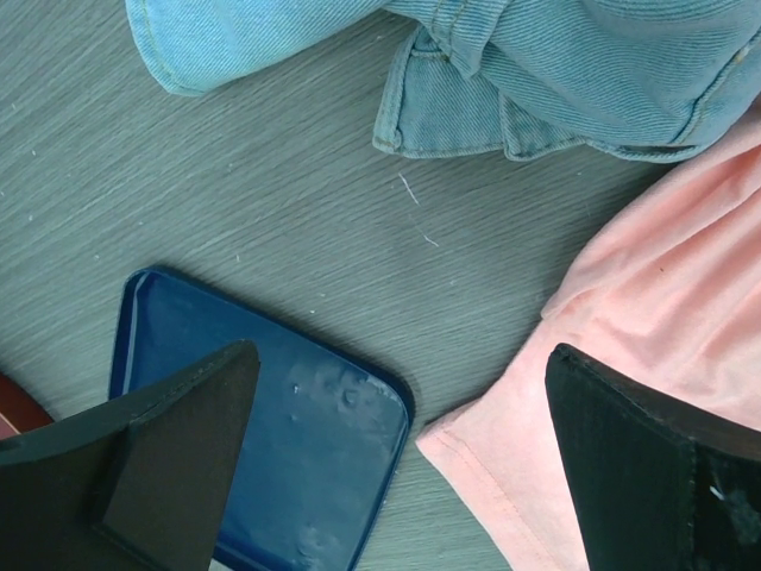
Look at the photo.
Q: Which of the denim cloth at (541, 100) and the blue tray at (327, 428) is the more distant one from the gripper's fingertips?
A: blue tray
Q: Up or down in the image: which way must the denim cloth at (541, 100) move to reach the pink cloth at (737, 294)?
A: down
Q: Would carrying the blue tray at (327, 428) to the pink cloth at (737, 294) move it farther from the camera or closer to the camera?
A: closer
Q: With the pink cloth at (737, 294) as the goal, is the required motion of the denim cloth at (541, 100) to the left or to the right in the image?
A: right
